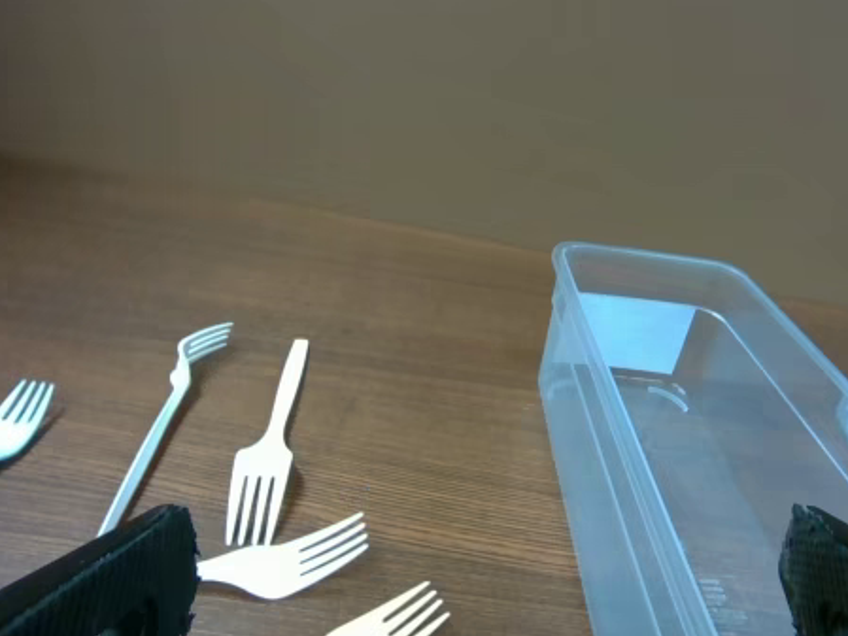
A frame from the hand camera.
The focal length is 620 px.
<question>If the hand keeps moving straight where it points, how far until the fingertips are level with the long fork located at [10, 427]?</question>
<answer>7.2 in.</answer>
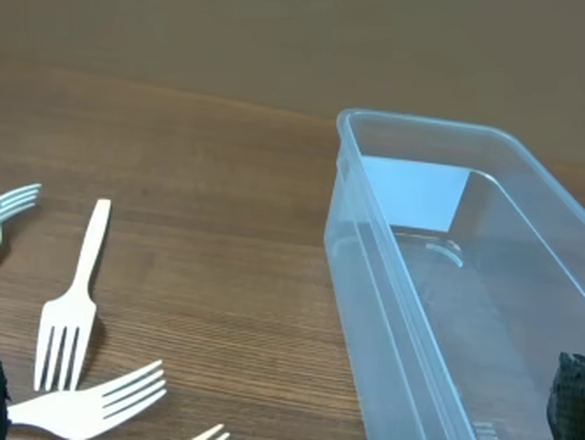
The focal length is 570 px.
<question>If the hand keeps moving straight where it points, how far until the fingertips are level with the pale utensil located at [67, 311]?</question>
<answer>7.1 in.</answer>
